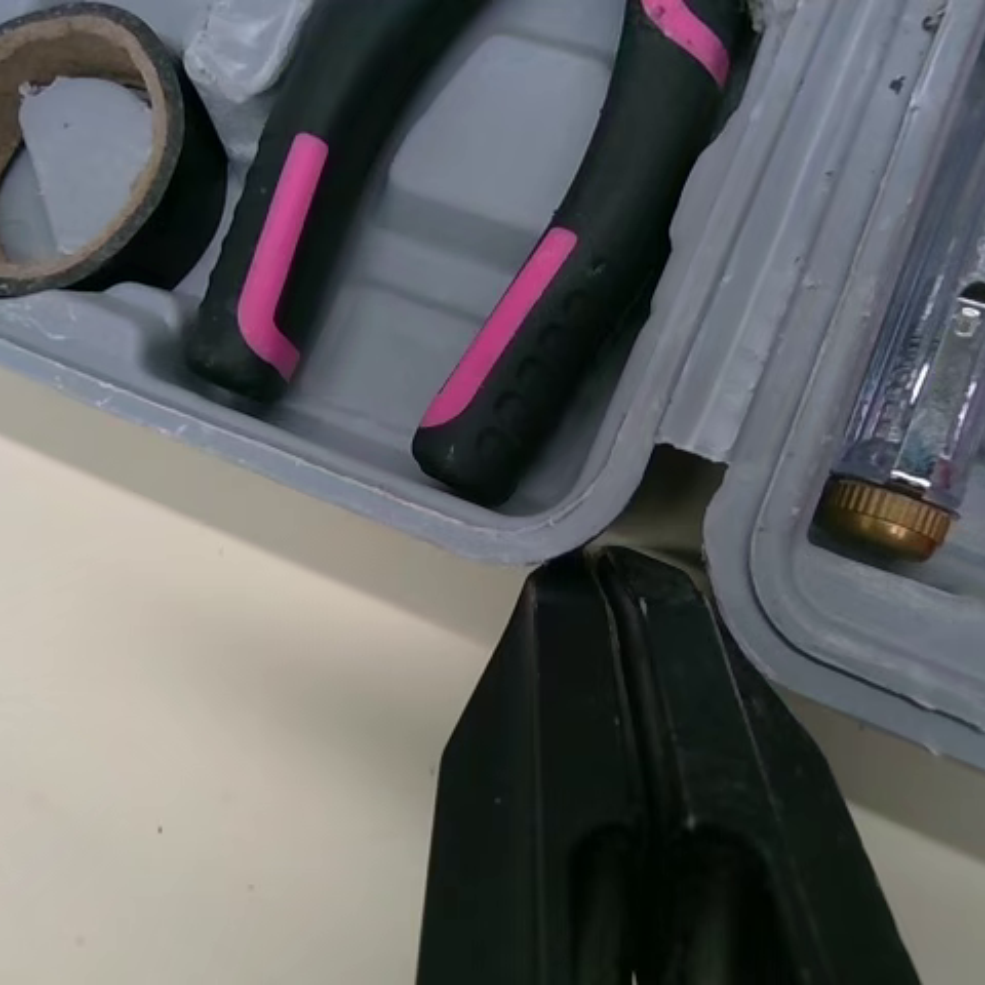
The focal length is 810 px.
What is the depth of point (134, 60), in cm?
11.3
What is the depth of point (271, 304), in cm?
10.0
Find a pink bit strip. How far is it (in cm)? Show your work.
Location: (300, 183)
Edge pixels: (265, 359), (295, 137)
Span in pixels = √((295 - 265)² + (359 - 137)²) = 224 px
Real span ≈ 2.9 cm
Depth = focal length × real span / span in pixels = 810 × 2.9 / 224 = 10.5 cm
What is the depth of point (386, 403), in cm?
10.6
